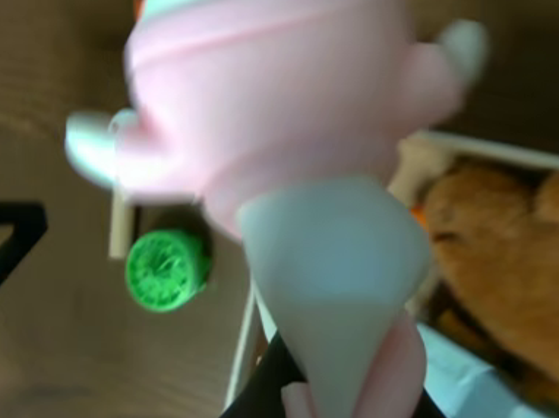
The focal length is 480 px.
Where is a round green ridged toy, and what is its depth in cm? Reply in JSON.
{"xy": [167, 260], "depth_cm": 30.4}
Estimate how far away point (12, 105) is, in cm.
37.4
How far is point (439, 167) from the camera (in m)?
0.28
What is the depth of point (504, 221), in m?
0.21
